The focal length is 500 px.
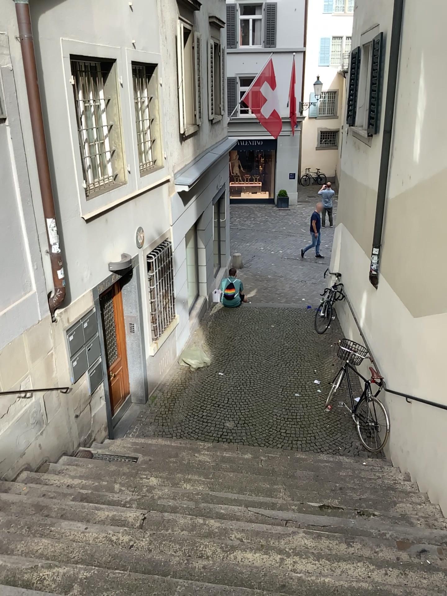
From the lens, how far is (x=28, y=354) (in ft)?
14.1

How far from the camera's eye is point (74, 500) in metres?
3.73

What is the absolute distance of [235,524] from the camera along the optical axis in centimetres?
341

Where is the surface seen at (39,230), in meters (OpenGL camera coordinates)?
(-1.58, 0.53, -4.28)

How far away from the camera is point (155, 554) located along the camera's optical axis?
2.83 meters

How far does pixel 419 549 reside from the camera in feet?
10.4

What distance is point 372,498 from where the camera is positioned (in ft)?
13.6

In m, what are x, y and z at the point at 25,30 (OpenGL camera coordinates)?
(-1.54, 2.05, -3.89)

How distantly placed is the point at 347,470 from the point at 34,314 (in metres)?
3.33

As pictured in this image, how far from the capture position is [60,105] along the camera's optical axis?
4.52 meters

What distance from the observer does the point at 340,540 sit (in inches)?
128

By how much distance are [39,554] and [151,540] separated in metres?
0.65

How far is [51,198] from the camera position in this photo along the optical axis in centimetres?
441

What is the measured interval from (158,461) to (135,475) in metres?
0.49

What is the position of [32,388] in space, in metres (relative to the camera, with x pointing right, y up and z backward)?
(-1.68, -0.86, -4.40)
